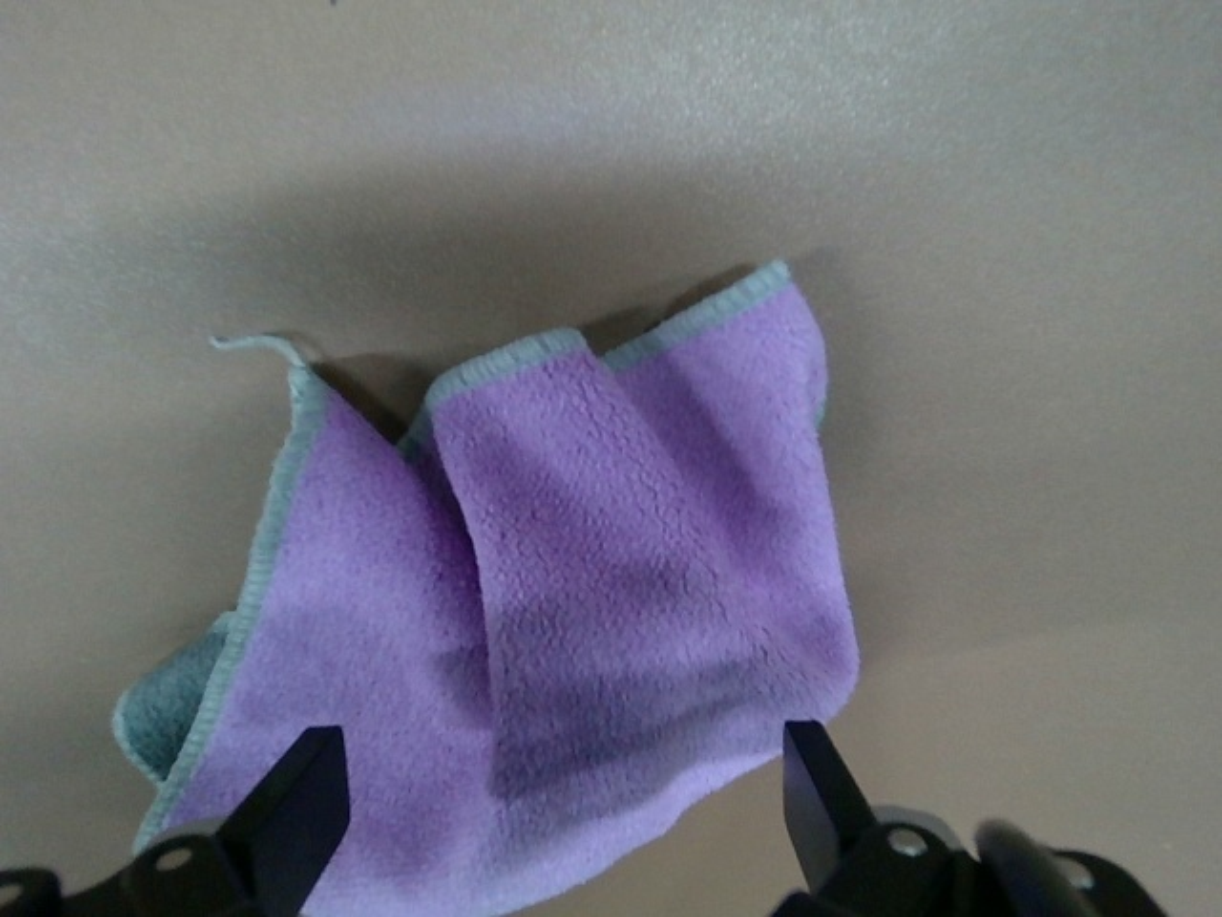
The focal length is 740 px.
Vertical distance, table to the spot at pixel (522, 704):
37 mm
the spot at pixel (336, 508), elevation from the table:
20 mm
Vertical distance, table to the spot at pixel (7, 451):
0 mm
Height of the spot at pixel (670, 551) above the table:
23 mm
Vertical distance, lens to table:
165 mm
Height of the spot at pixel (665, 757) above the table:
37 mm
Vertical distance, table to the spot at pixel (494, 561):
26 mm
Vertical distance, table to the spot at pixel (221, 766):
30 mm
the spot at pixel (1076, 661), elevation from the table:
0 mm
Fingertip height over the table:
34 mm
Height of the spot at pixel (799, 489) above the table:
16 mm
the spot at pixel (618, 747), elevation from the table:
38 mm
